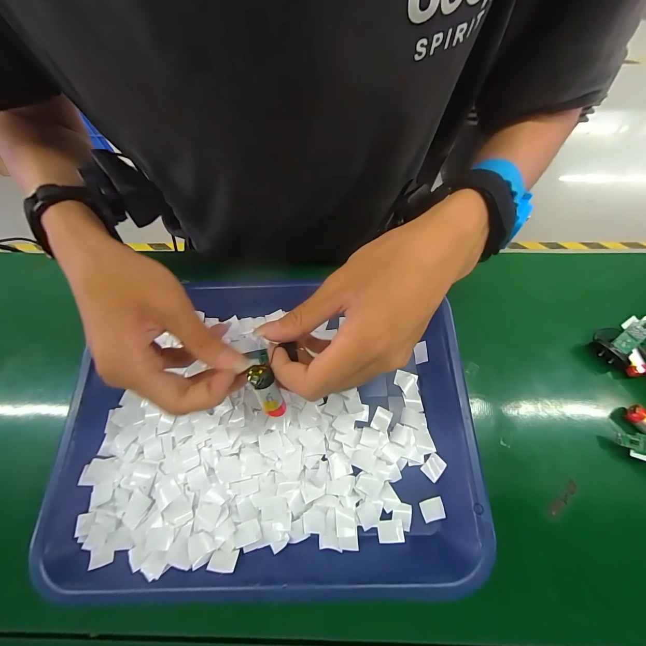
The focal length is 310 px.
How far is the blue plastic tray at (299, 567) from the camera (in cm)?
27.1
